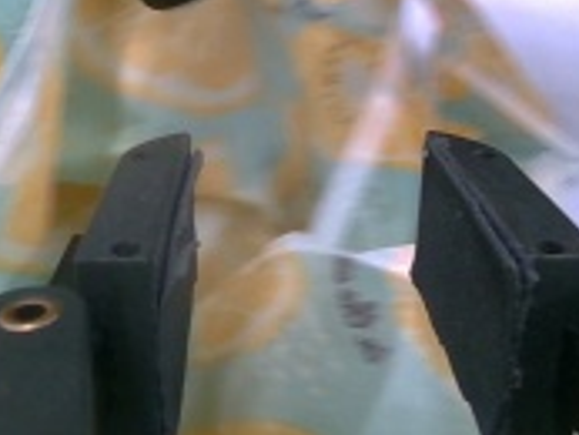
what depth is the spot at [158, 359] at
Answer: 0.073 m
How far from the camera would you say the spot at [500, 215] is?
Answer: 0.082 m
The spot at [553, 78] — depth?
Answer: 0.314 m
